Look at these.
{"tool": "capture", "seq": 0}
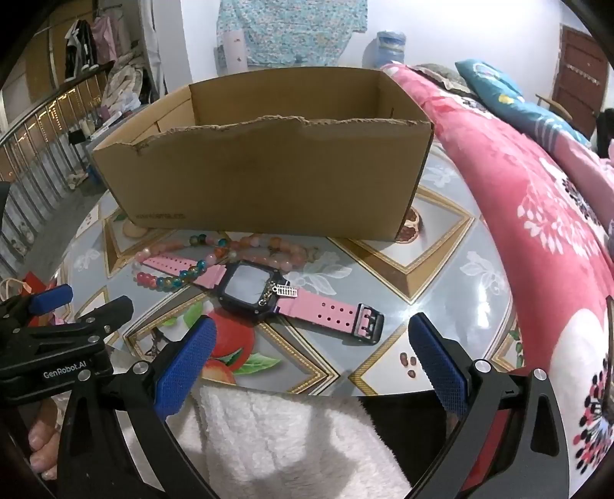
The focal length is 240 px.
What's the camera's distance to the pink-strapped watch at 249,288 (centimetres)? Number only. 16.4
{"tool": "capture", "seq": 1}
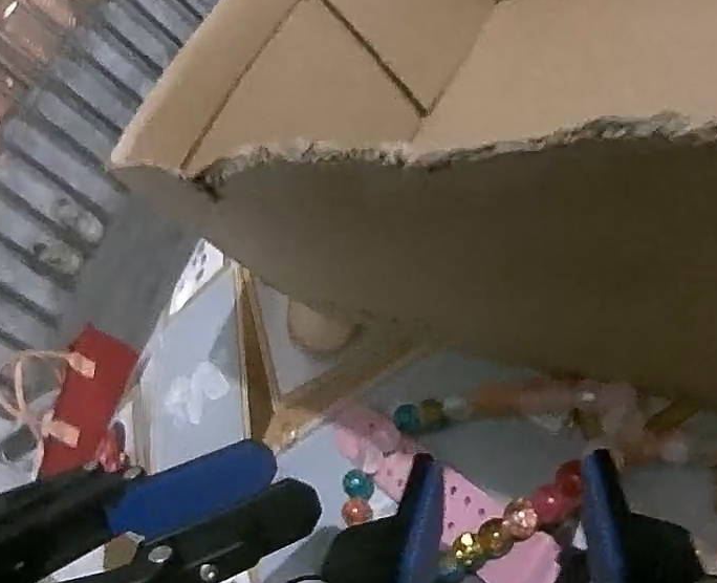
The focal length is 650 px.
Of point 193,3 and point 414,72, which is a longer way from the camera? point 193,3
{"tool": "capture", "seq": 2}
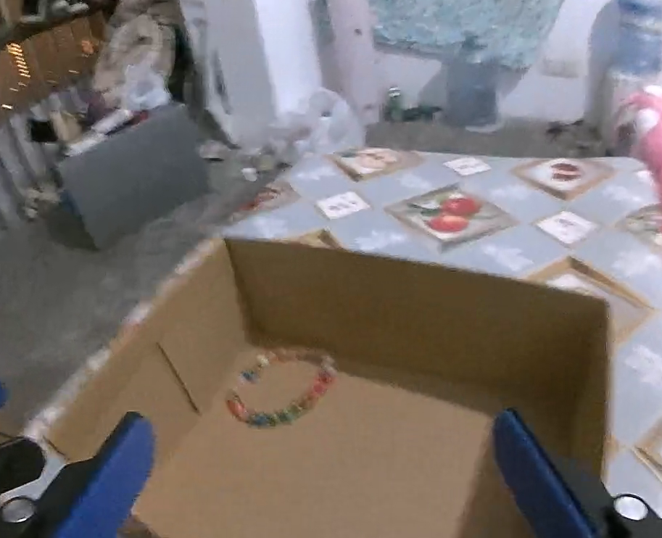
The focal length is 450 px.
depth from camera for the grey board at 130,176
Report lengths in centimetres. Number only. 153.9
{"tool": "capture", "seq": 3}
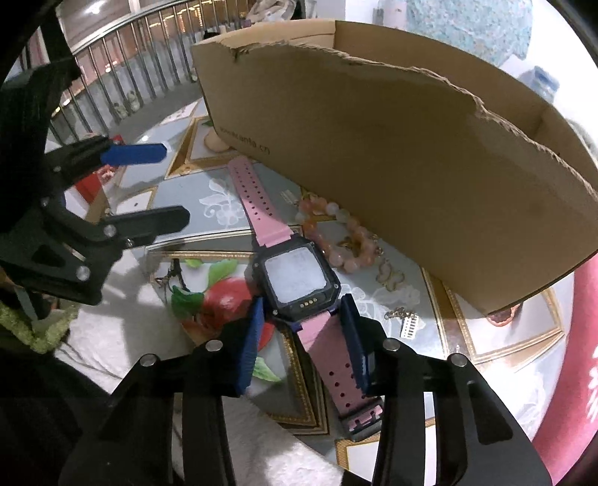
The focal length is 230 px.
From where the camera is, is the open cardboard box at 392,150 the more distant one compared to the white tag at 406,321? no
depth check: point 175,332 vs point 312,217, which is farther point 312,217
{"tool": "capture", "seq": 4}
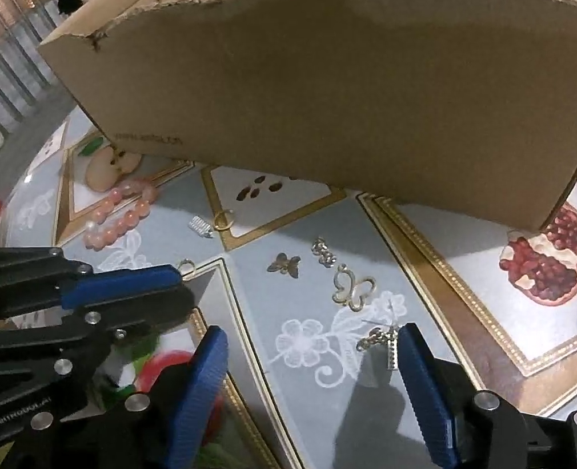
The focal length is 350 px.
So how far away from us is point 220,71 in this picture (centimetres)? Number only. 12.3
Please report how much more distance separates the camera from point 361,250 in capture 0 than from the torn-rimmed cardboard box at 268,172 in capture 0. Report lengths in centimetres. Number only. 5.1
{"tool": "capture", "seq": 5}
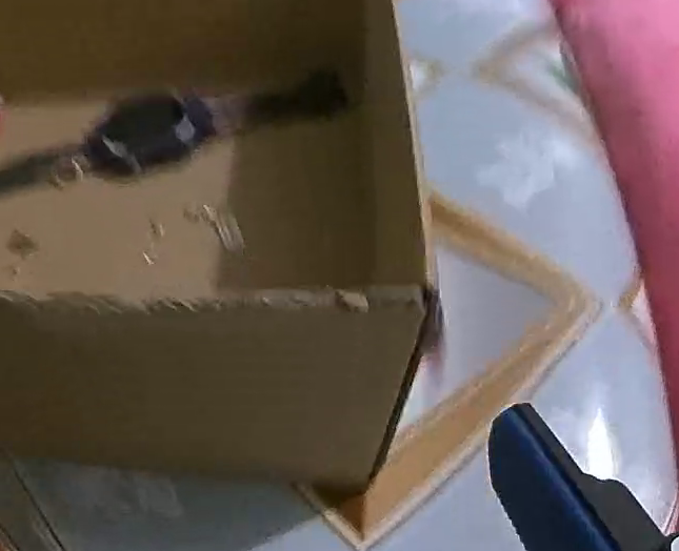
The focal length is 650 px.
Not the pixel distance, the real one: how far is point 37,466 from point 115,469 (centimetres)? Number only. 2.7
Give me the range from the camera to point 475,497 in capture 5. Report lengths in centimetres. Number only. 19.4
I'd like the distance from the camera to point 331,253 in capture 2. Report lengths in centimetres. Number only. 29.4
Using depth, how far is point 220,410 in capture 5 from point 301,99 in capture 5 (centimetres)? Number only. 19.3
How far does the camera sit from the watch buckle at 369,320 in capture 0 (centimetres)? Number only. 15.8
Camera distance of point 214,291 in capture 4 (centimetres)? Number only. 15.8
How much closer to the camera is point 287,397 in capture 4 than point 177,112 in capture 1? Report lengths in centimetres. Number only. 9.4
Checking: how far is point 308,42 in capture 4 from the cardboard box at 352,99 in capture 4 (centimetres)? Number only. 2.6
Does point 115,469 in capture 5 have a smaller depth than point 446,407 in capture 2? yes
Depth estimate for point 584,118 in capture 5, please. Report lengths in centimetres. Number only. 29.5
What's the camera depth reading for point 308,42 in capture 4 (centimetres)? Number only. 9.6
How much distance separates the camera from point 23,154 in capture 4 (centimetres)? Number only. 147.5
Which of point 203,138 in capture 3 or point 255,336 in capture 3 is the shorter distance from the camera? point 255,336 in capture 3
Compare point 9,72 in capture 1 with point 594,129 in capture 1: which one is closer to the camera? point 594,129 in capture 1
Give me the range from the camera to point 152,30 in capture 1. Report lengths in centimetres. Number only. 236.7
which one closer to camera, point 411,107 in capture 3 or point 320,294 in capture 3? point 411,107 in capture 3
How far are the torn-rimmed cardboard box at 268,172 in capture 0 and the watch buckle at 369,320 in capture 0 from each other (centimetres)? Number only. 12.3
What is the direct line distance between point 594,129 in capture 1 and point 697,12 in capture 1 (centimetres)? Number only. 20.5
